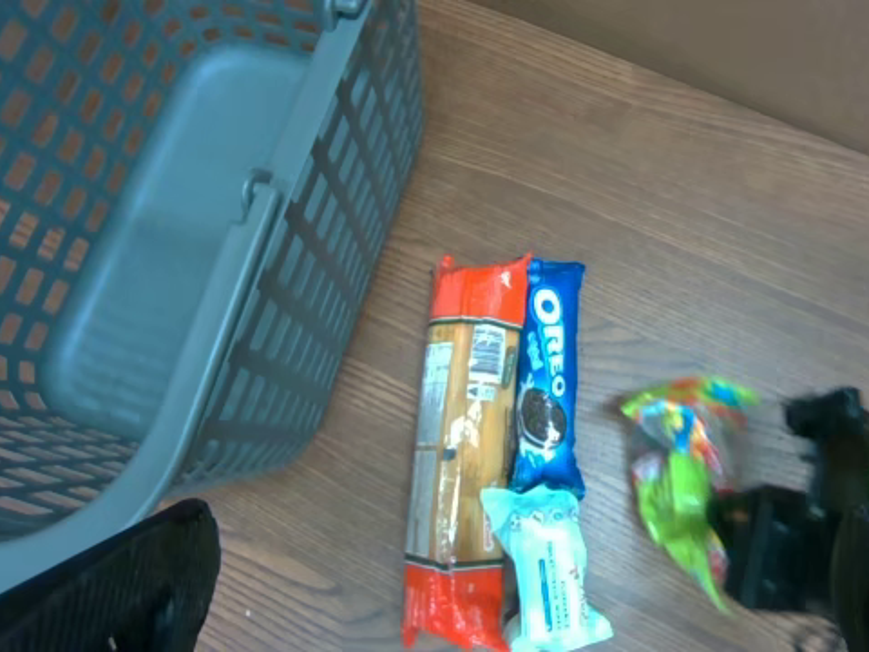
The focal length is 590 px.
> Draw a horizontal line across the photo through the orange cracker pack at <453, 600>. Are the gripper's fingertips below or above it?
Above.
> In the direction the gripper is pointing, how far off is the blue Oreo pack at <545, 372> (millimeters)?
327 mm.
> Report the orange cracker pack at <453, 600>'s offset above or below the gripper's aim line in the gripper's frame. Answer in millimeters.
274 mm down.
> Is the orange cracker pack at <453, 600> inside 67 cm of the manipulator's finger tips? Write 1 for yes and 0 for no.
1
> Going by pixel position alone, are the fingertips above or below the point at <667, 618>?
Above.
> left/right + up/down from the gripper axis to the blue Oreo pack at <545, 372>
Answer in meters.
0.022 m right / 0.162 m down.
